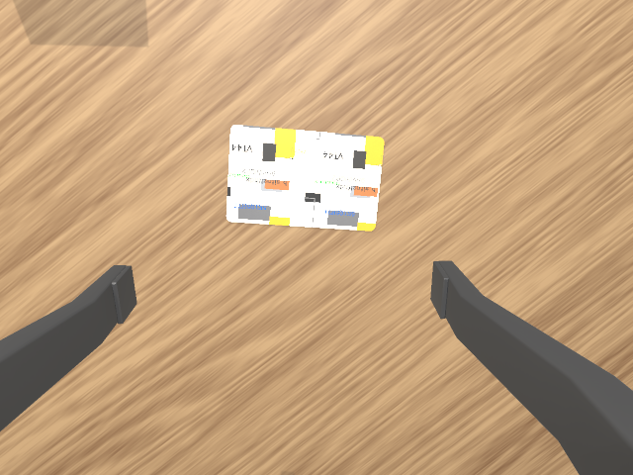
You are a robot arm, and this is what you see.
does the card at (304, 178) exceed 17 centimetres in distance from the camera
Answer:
yes
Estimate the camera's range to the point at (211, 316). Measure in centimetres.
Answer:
28.6 centimetres
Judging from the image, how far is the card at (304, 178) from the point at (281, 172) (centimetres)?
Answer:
1.3 centimetres
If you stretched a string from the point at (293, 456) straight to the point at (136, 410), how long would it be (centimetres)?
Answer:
10.1 centimetres
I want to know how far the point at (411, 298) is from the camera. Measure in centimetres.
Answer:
29.5 centimetres
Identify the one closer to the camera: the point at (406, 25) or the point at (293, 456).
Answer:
the point at (406, 25)
